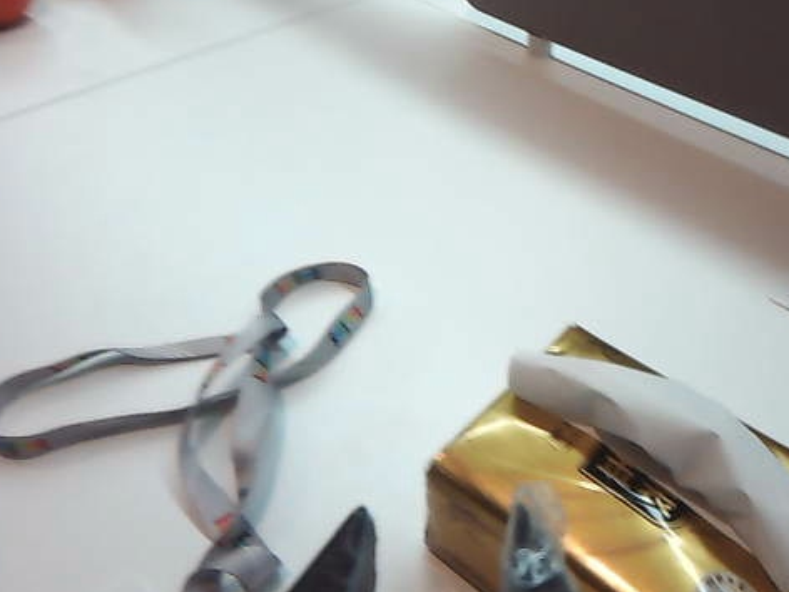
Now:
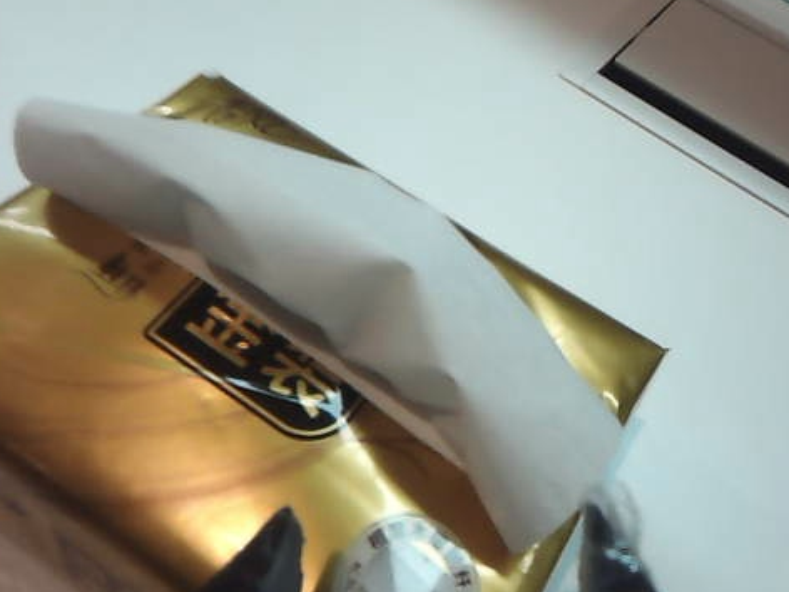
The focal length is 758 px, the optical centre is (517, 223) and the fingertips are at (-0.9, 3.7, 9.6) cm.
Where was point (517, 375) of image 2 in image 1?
[778, 494]
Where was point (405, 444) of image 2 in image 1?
[714, 535]
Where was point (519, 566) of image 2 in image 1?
out of view
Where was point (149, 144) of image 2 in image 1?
[582, 373]
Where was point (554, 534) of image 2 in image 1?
out of view
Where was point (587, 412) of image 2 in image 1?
out of view
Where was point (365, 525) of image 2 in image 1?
[703, 575]
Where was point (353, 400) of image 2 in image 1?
[685, 509]
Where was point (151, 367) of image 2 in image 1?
[583, 486]
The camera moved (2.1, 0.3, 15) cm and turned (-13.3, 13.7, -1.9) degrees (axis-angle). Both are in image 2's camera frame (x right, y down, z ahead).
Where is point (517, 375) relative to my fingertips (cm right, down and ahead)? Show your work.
Same point in image 1: (778, 494)
Lens distortion: small
Without the rotation = (778, 494) rotated by (13.3, -13.7, 1.9) degrees = (573, 304)
Disparity in y = 304 - 375 = -71 px
Pixels from centre = 304 - 223 = 81 px
Depth = (focal length * move down - pixels from centre * move ahead) / disparity = (758 * 0.3 - 81 * 15) / (-71) = (227.4 - 1215) / (-71) = -987.6 / (-71) = 13.9 cm
Right of the camera = (x - centre x) * depth / focal length = (517 - 517) * 13.9 / 758 = 0.0 cm
Down from the camera = (y - centre y) * depth / focal length = (375 - 223) * 13.9 / 758 = 2.8 cm
From the fingertips = (right, down, depth) - fingertips = (0.0, 2.8, 13.9) - (-0.9, 3.7, 9.6) = (0.9, -0.9, 4.3) cm
If I closed now, would that point be between the fingertips? no
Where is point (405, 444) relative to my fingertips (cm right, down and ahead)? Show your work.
Same point in image 1: (714, 535)
Lens distortion: small
Without the rotation = (714, 535) rotated by (13.3, -13.7, 1.9) degrees = (515, 340)
Disparity in x = 515 - 405 = 110 px
Pixels from centre = 515 - 517 = -2 px
Depth = (focal length * move right - pixels from centre * move ahead) / disparity = (758 * 2.1 - (-2) * 15) / 110 = (1591.8 - (-30)) / 110 = 1621.8 / 110 = 14.7 cm
Right of the camera = (x - centre x) * depth / focal length = (405 - 517) * 14.7 / 758 = -2.2 cm
Down from the camera = (y - centre y) * depth / focal length = (444 - 223) * 14.7 / 758 = 4.3 cm
From the fingertips = (right, down, depth) - fingertips = (-2.2, 4.3, 14.7) - (-0.9, 3.7, 9.6) = (-1.3, 0.6, 5.1) cm
If I closed now, would that point be between the fingertips? no
